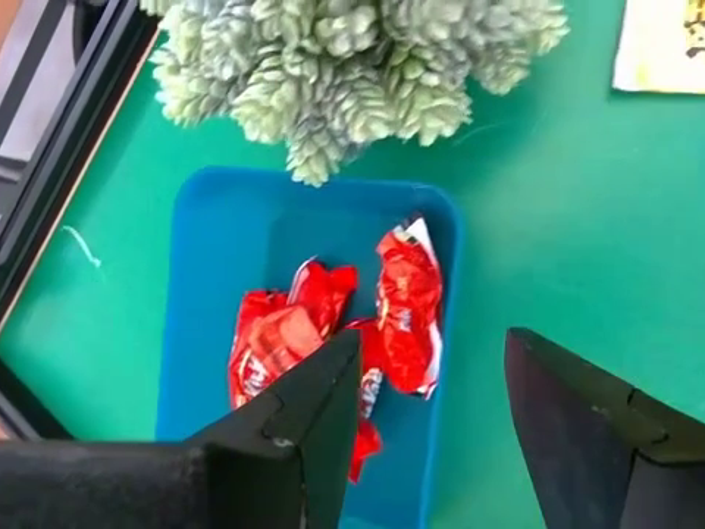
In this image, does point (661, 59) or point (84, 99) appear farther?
point (84, 99)

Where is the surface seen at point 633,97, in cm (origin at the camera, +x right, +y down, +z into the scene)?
(12.9, -7.6, 21.2)

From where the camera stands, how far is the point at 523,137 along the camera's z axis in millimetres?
229

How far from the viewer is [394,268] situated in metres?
0.219

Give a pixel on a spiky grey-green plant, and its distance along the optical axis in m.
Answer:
[356, 59], 0.153 m

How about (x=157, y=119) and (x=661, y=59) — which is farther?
(x=157, y=119)

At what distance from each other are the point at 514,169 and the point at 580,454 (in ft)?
0.603

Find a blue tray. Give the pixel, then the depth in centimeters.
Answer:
[216,252], 23.7 centimeters

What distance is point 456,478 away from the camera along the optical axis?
242mm

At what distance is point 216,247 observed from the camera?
0.236 meters

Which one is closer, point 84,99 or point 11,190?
point 84,99

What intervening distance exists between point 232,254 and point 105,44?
0.163m

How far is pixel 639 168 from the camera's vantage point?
0.693 feet

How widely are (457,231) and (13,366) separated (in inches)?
13.32

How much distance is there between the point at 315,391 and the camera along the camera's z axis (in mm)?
73

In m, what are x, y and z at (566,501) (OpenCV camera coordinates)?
(0.034, 0.038, 0.074)

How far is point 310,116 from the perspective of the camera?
0.168 meters

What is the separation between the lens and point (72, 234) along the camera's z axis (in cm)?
32.5

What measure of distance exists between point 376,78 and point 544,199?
0.115 m
